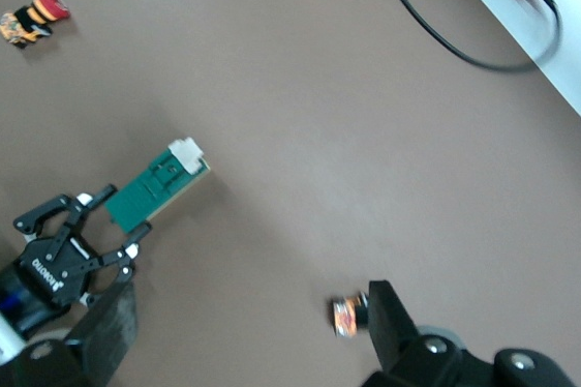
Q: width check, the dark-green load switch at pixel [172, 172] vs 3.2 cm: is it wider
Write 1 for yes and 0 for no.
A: 1
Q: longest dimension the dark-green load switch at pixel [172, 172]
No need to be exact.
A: Roughly 13 cm.
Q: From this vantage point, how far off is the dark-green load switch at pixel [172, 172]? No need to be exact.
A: About 45 cm.
